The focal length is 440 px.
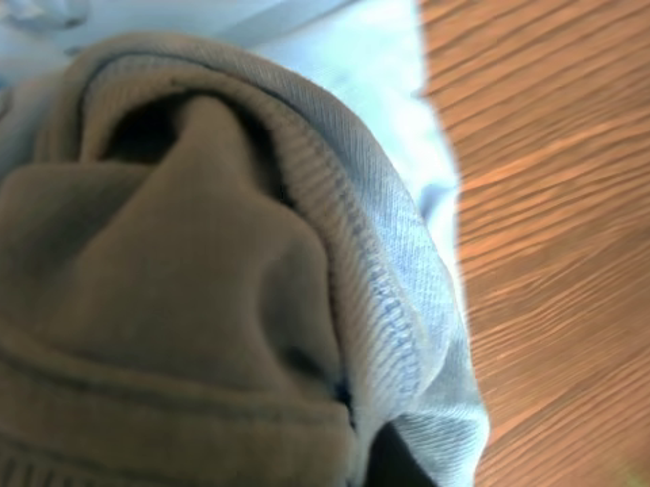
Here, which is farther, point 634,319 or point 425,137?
point 634,319

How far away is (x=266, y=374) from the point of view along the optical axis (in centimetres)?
6.1

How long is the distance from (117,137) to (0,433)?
0.060 m

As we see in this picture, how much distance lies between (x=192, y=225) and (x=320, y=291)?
23mm

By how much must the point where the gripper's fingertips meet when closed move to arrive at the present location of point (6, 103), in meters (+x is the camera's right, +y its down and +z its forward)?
(-0.104, -0.080, 0.048)

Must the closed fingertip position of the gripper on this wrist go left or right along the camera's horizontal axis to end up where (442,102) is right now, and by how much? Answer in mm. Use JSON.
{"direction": "right", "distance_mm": 55}

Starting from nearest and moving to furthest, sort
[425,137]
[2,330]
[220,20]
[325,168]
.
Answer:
[2,330] < [325,168] < [220,20] < [425,137]

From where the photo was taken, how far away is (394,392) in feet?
0.256

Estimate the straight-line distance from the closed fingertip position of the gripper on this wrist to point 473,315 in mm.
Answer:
172

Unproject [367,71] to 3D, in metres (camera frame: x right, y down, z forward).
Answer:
(0.017, -0.067, 0.171)

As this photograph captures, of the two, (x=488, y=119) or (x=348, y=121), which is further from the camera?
(x=488, y=119)

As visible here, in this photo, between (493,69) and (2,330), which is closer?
(2,330)

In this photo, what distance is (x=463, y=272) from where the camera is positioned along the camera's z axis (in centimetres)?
23.4

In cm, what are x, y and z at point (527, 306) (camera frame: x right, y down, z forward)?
(11.7, 3.6, 25.4)

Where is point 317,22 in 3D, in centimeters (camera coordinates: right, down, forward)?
(-0.3, -8.3, 16.4)

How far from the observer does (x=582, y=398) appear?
0.292 meters

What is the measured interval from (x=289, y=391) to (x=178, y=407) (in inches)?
0.60

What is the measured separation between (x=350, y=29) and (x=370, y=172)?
0.336 ft

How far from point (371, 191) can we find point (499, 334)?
0.657 feet

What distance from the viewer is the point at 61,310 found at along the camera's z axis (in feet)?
0.202

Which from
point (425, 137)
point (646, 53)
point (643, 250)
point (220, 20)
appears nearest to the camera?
point (220, 20)

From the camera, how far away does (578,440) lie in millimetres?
304

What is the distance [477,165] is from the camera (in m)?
0.216

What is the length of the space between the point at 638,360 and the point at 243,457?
32.8cm

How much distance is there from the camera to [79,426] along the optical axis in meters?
0.054

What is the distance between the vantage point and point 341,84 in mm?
166

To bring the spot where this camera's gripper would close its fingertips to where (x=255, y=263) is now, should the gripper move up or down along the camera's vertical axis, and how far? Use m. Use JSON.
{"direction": "up", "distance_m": 0.031}
